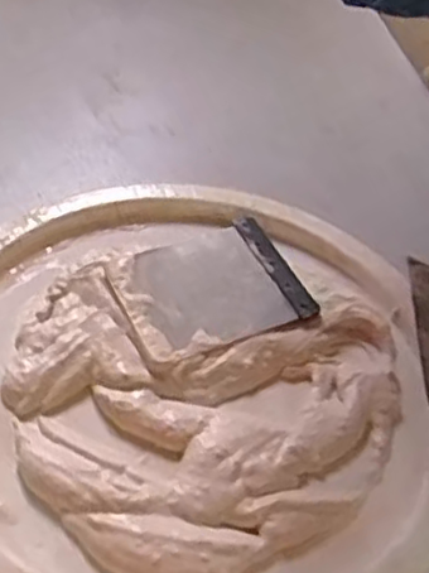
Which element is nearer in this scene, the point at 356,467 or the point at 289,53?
the point at 356,467

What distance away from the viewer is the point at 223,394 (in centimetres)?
44.6

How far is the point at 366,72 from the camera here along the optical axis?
2.368ft

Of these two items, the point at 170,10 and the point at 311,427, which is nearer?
the point at 311,427

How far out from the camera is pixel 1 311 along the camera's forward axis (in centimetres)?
46.5

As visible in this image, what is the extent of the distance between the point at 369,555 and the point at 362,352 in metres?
0.125

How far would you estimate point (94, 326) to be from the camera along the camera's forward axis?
17.83 inches

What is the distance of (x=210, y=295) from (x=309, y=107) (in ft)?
0.853

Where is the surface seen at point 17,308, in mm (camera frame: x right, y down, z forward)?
(-112, 12, 467)

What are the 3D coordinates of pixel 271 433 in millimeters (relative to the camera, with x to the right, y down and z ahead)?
(29, 73, 424)

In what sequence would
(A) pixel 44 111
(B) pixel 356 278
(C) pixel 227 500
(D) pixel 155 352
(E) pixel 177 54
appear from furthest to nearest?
(E) pixel 177 54, (A) pixel 44 111, (B) pixel 356 278, (D) pixel 155 352, (C) pixel 227 500

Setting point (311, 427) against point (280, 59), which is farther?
point (280, 59)

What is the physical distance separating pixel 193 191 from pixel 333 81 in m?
0.229

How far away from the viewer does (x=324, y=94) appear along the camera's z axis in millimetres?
688

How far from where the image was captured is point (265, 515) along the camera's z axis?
39.5cm

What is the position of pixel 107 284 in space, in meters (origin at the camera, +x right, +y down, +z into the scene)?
(-0.062, -0.002, 0.474)

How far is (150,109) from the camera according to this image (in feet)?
2.093

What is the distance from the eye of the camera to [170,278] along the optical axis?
48.1 centimetres

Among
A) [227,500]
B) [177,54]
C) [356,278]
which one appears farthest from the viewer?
[177,54]

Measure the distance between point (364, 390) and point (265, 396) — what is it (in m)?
0.053

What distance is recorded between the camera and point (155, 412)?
426mm

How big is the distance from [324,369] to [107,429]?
0.125 meters

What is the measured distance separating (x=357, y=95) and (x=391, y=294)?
0.253 metres
